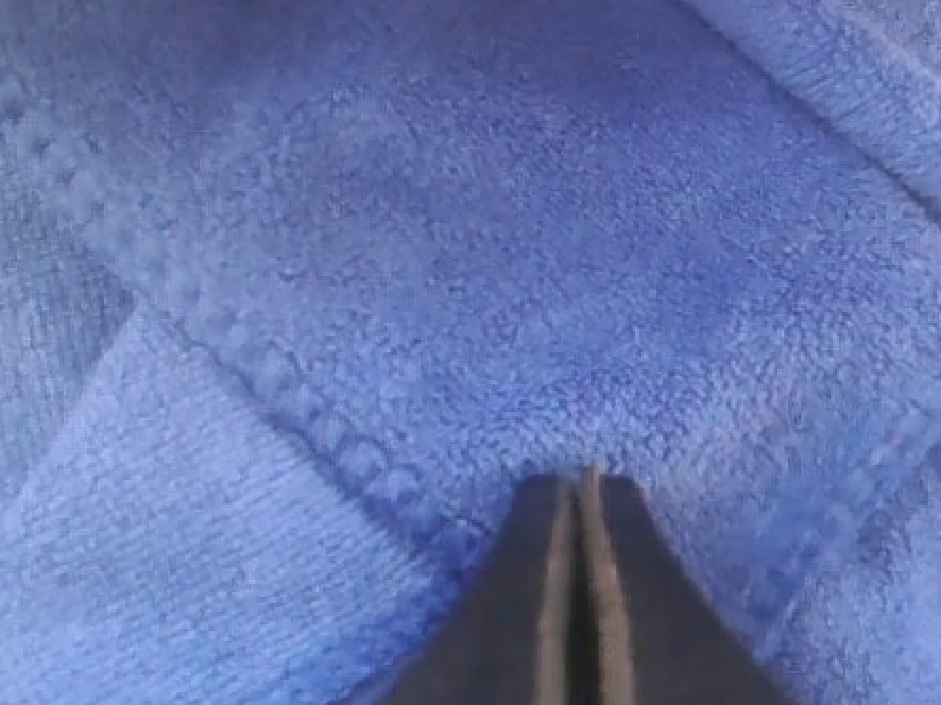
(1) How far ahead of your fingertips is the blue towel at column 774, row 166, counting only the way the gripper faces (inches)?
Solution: Looks like 2.0 inches.
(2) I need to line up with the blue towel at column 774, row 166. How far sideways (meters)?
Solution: From here, 0.030 meters right.
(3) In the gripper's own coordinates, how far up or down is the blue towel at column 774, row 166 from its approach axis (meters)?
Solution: Shift 0.032 meters up.
